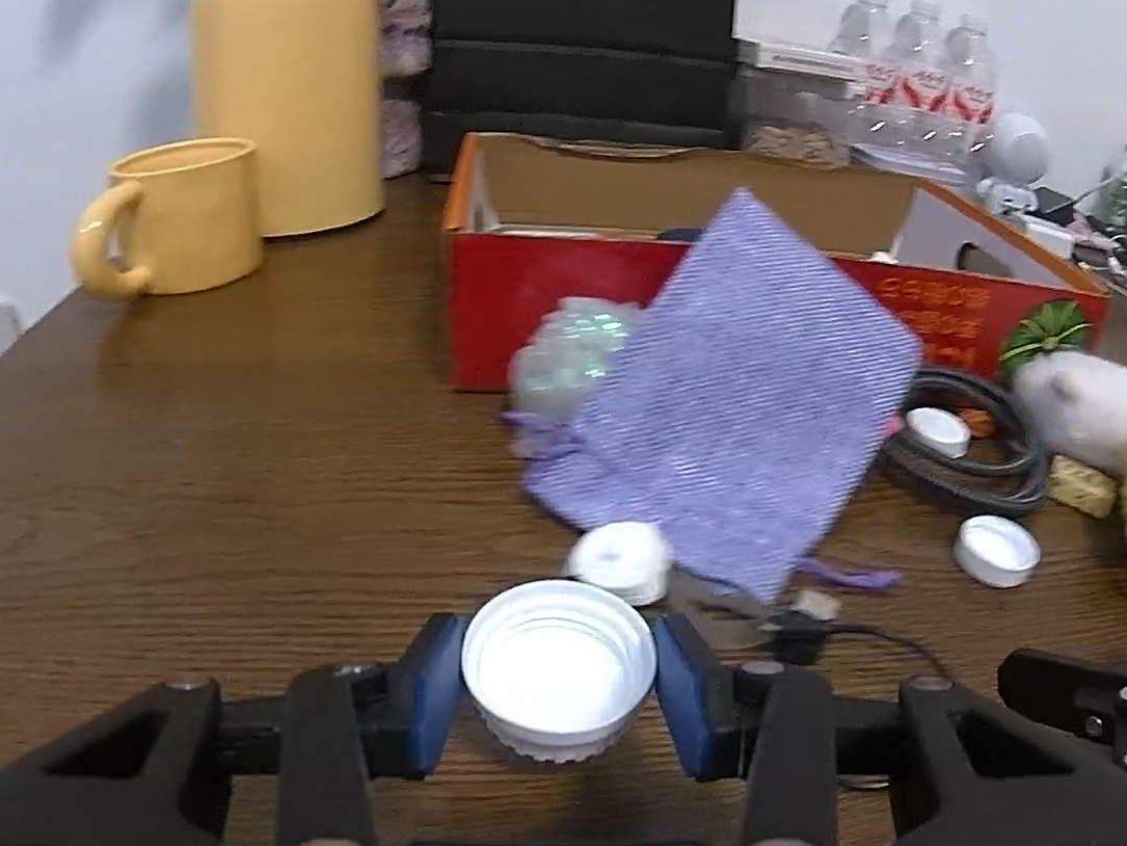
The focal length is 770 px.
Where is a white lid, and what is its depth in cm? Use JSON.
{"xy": [999, 552], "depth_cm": 23.8}
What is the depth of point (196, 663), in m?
0.19
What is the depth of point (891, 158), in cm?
62.9
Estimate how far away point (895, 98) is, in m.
0.66
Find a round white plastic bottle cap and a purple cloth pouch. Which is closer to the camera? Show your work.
Round white plastic bottle cap: at (618, 556), depth ≈ 22.6 cm
Purple cloth pouch: at (740, 416), depth ≈ 26.2 cm
Depths: 22.6 < 26.2
Answer: round white plastic bottle cap
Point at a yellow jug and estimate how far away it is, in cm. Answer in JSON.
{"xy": [284, 12], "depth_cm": 41.6}
